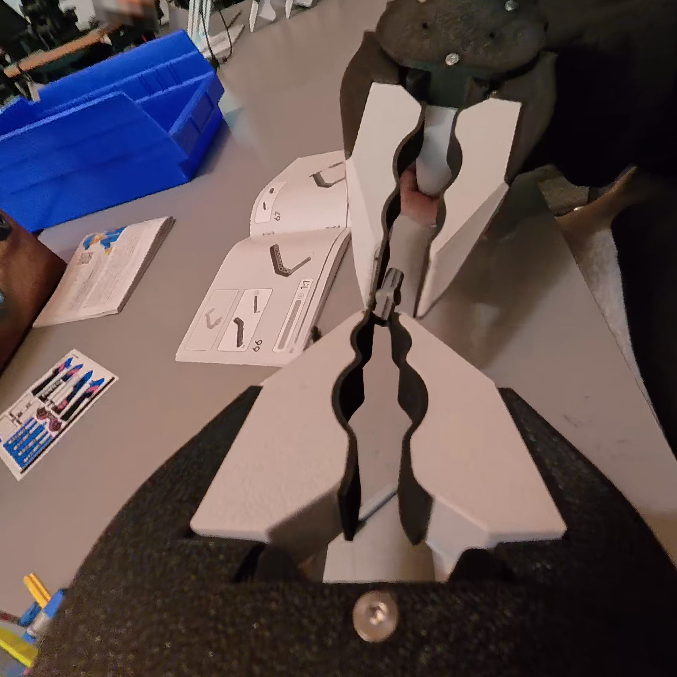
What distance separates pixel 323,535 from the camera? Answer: roughly 70 mm
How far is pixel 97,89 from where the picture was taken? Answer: roughly 605 mm
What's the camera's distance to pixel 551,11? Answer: roughly 1016 mm
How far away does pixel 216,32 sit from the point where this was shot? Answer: roughly 1203 mm
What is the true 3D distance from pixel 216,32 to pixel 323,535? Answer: roughly 1497 mm
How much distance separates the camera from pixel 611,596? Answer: roughly 49 mm
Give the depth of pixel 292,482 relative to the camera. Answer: roughly 72 mm
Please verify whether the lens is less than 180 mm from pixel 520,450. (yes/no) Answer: yes
